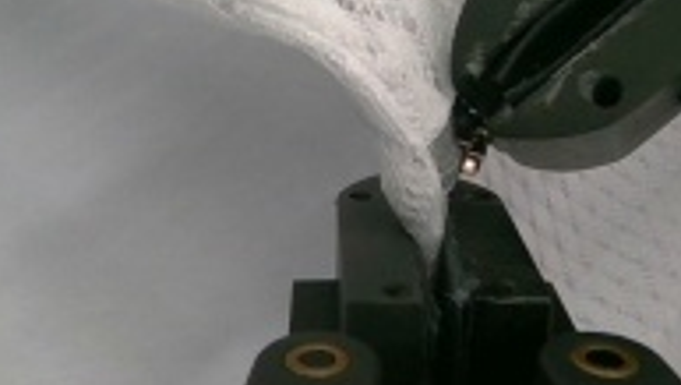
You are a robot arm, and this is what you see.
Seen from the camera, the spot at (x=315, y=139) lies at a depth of 14 centimeters.
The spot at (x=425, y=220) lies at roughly 8 centimeters from the camera.
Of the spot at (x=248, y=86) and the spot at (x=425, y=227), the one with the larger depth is the spot at (x=248, y=86).
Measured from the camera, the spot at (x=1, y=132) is 12 centimeters away.
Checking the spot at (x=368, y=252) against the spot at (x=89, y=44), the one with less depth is the spot at (x=368, y=252).
